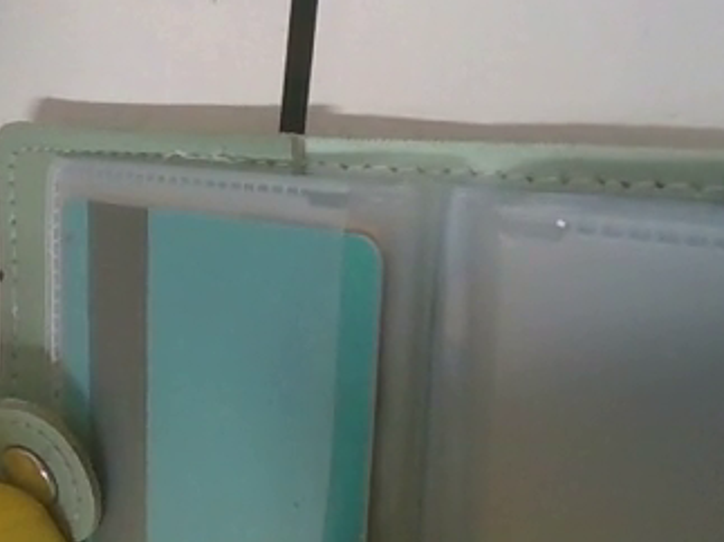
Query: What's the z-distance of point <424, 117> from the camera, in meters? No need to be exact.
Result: Maybe 0.09 m.
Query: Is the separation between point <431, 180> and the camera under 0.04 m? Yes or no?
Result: no
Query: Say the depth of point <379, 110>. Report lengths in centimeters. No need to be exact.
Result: I'd say 10 cm.
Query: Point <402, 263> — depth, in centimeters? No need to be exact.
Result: 9 cm, roughly.
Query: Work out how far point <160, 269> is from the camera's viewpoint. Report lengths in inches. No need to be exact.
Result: 4 in, roughly.
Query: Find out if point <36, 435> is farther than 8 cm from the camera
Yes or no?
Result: yes
